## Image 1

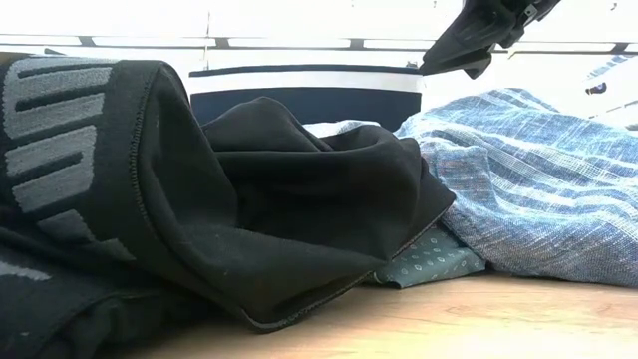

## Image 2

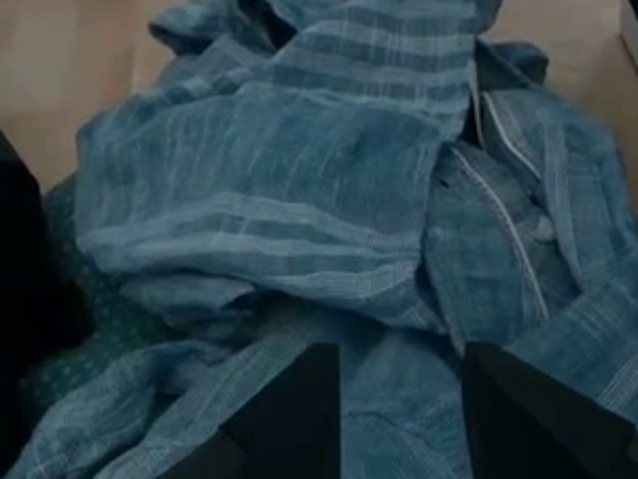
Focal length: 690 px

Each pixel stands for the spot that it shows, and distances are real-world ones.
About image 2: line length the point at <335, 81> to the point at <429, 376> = 154 millimetres
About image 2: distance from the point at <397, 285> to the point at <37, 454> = 126 millimetres
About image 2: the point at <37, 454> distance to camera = 216 millimetres
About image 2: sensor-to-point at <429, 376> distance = 179 millimetres
